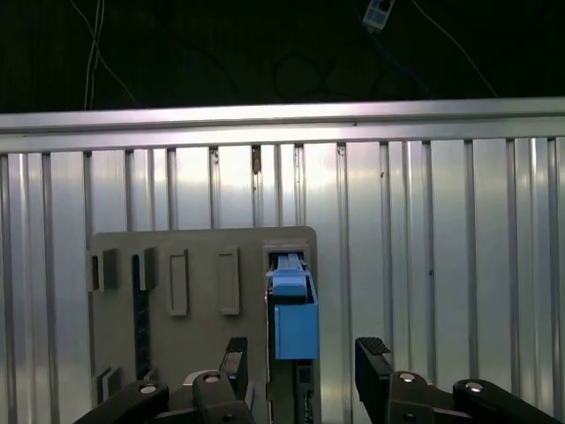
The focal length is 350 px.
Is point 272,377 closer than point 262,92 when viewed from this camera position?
Yes

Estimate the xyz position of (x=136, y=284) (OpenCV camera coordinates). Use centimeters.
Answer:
(-12.3, 5.9, 29.9)

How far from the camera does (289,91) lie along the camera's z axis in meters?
1.140

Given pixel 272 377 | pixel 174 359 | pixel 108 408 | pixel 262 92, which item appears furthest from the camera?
pixel 262 92

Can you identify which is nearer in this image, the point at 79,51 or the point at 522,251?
the point at 522,251

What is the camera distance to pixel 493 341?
1.079ft

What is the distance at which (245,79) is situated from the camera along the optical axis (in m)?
1.144

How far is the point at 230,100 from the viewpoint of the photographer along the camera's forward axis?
3.751 ft

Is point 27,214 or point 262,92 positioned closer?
point 27,214

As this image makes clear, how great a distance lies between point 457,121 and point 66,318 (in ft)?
1.357

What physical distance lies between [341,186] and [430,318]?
0.150 meters

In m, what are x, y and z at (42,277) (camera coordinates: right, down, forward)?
(-0.226, 0.059, 0.330)

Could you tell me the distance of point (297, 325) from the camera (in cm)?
16.8

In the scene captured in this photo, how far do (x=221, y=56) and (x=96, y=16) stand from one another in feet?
1.453

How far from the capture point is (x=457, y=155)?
1.078ft

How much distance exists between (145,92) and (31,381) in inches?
39.92

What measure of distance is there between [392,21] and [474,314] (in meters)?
1.107

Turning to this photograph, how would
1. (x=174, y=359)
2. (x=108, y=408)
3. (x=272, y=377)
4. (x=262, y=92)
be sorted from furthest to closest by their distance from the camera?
(x=262, y=92)
(x=174, y=359)
(x=272, y=377)
(x=108, y=408)

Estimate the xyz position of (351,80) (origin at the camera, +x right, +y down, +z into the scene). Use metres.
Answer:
(0.233, -0.442, 1.142)

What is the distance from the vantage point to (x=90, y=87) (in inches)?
45.28

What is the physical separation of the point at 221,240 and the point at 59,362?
196 mm

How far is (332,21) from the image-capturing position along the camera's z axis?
1.139 metres

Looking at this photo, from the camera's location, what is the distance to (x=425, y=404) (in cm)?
10.0
